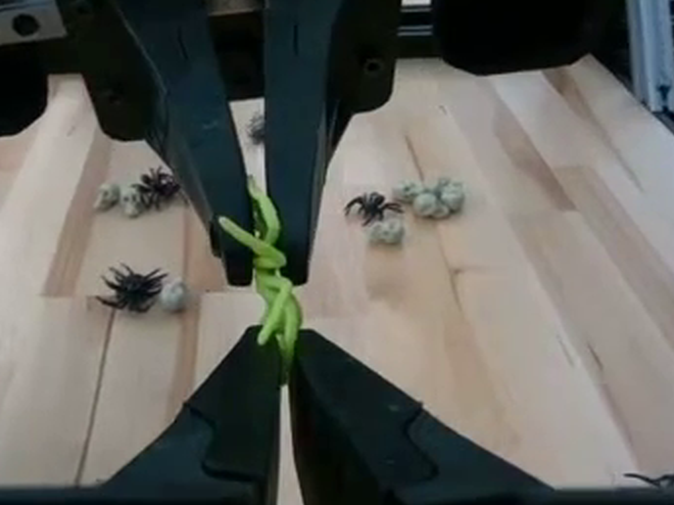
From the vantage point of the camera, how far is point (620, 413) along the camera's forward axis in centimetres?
29.0

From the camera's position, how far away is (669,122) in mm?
488

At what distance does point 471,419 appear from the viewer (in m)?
0.282

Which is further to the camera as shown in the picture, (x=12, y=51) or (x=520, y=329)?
(x=520, y=329)

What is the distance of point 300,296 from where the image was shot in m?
0.332

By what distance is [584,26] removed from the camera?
0.557ft

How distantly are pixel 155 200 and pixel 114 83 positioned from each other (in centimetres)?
25.3

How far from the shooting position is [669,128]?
48.1 centimetres

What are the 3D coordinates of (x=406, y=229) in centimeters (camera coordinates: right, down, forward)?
(3.8, -1.3, 37.8)

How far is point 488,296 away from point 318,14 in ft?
0.798

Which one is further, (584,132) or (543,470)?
(584,132)

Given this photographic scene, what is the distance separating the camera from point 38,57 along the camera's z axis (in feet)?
0.516

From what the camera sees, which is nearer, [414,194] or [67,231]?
[67,231]

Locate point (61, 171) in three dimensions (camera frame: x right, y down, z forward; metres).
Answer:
(-0.187, -0.055, 0.407)

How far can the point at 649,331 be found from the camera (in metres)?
0.329

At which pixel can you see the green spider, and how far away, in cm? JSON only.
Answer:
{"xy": [269, 275], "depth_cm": 10.2}

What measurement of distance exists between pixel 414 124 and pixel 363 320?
7.95 inches
